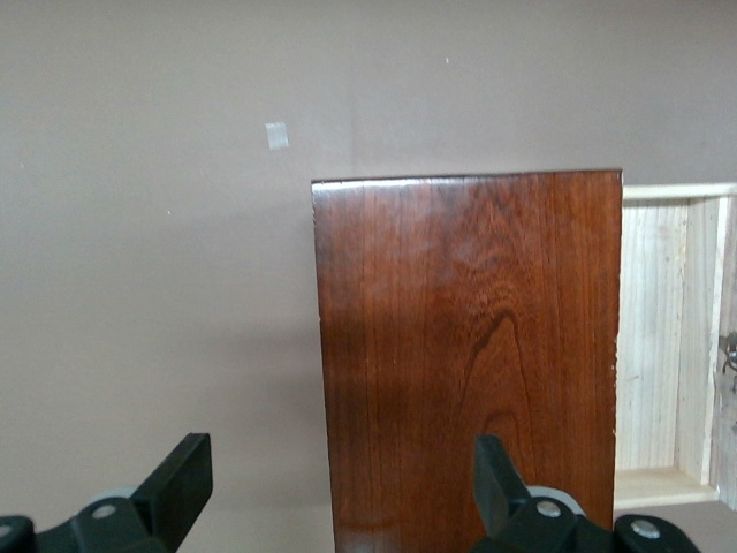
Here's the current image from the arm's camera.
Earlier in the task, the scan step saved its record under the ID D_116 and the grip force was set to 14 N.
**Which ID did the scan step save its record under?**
The scan step saved its record under D_116.

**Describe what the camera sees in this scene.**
A glossy reddish-brown wooden surface sits on a plain grey-beige background, with an open compartment of pale wood sticking out to its right. A small metal fitting shows at the right edge, and a little pale square is stuck to the background near the top. Two black gripper fingers reach in from the bottom.

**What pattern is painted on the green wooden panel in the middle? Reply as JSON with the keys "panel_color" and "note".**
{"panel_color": "reddish-brown", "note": "The panel is not green, and its only visible pattern is dark wood grain."}

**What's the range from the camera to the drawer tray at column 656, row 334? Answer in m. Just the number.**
0.481

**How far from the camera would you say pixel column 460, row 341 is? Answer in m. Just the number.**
0.378

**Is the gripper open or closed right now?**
The gripper is open.

